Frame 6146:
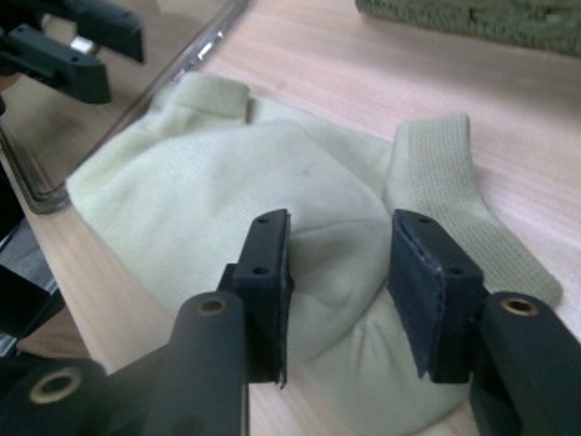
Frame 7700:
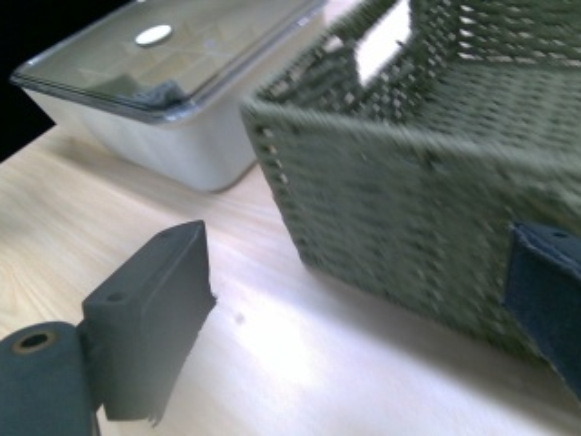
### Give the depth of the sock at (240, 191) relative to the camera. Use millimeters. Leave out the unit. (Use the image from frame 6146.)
127

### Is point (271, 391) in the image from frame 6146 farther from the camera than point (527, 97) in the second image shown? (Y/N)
N

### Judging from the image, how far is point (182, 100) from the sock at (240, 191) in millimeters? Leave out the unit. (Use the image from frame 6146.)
79

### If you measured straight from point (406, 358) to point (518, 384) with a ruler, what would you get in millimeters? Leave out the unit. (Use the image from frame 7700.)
52

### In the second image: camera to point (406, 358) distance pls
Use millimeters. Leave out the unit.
197

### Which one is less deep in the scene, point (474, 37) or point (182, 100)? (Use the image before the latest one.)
point (474, 37)

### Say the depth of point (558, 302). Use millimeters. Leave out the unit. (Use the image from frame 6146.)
101

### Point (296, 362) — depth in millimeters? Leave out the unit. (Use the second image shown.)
214

